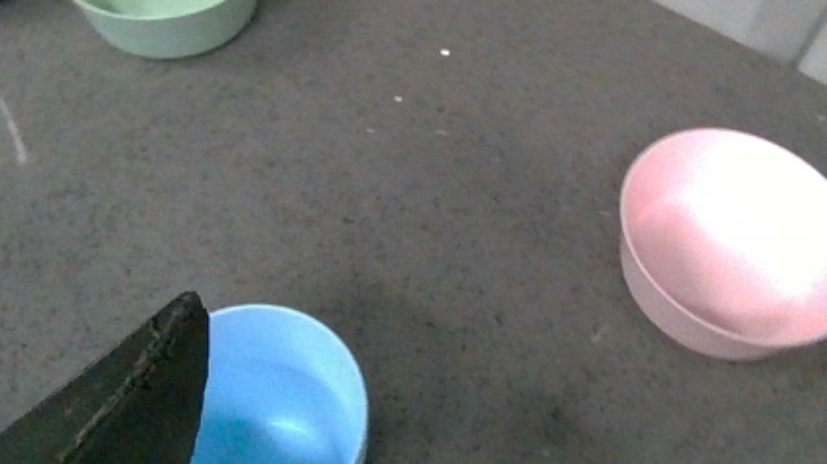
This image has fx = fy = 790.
1. If the gripper moves 10 cm in the direction it points, is it still short of the pink bowl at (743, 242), or not?
yes
2. Which side of the fingers is the pink bowl on, and how far over?
right: 14 cm
